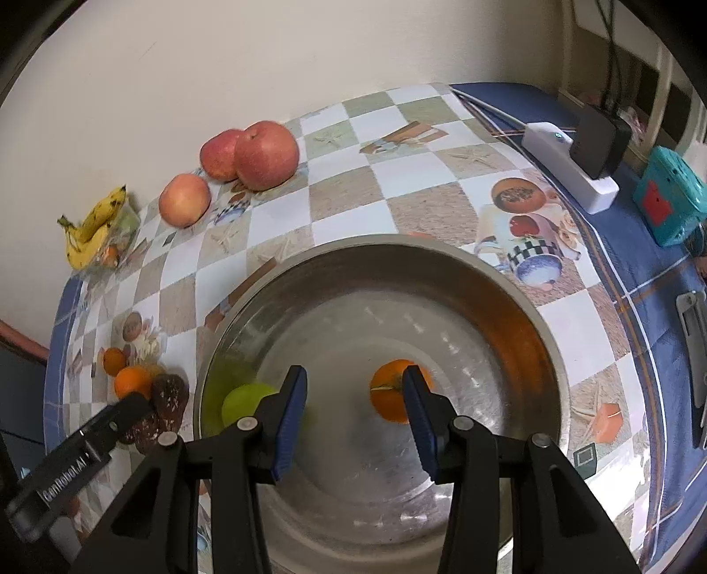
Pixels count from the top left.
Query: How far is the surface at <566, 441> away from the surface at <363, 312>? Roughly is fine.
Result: 16 centimetres.
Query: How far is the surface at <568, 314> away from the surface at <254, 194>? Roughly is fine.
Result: 34 centimetres.
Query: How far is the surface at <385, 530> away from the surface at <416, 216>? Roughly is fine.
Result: 23 centimetres.
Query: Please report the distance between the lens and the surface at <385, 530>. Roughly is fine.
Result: 13 centimetres.
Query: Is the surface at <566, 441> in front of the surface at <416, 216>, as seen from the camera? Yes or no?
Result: Yes.
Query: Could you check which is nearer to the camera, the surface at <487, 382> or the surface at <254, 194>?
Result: The surface at <487, 382>.
